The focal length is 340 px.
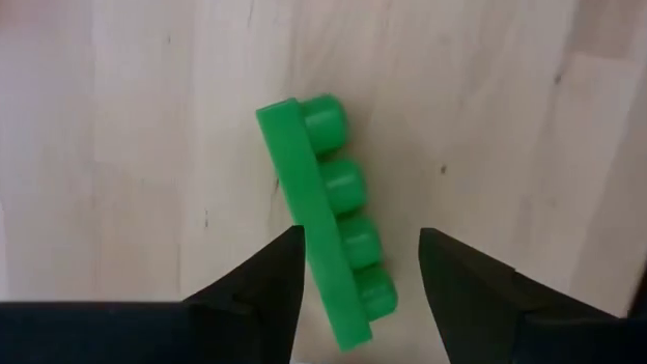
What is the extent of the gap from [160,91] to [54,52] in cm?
5.2

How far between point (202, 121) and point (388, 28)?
0.347 feet

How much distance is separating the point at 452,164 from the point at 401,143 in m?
0.032

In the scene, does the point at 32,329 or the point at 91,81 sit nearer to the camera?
the point at 32,329

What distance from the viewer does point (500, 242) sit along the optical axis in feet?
0.651

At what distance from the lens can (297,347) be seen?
0.207m

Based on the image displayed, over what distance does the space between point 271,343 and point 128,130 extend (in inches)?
5.93

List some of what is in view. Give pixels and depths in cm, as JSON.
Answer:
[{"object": "long green block", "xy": [328, 253], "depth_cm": 15.1}]

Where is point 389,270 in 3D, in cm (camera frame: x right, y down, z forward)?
(3.9, 5.2, 19.8)

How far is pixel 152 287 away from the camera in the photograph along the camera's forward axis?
19.2cm

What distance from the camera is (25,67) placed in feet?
0.536

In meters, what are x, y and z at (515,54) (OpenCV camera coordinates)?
(0.101, -0.067, 0.175)

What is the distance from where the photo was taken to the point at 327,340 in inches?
8.14

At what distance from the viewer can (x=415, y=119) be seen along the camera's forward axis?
180 mm

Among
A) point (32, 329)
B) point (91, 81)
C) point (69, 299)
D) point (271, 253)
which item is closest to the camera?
point (32, 329)

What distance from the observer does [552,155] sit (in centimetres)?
18.8

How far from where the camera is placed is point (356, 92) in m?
0.175

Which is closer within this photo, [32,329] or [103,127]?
[32,329]
